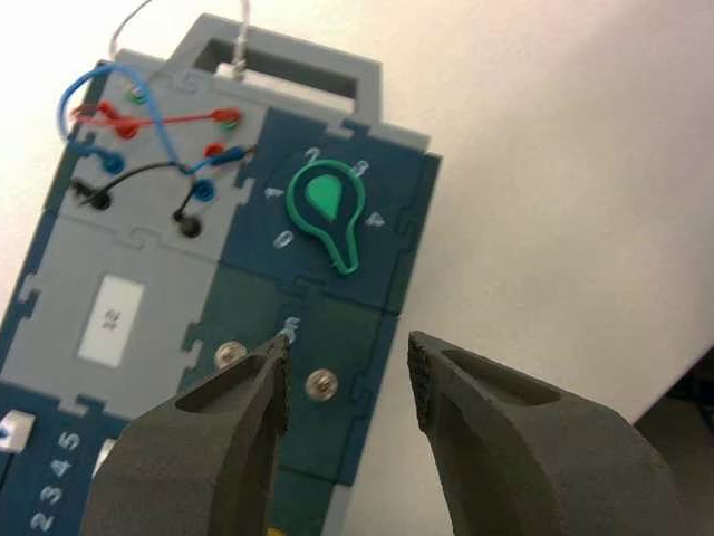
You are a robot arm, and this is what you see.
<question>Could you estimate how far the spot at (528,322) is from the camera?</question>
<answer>38.2 cm</answer>
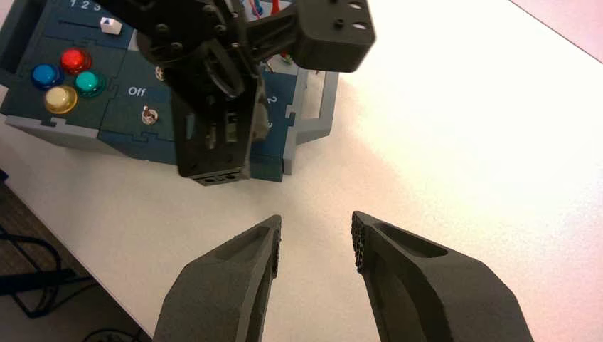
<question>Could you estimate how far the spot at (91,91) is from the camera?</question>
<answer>32.9 cm</answer>
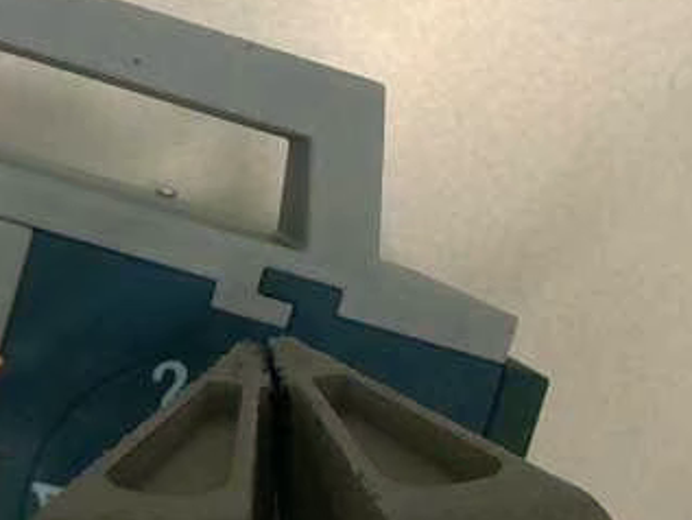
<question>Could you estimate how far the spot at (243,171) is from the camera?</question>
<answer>27.5 cm</answer>
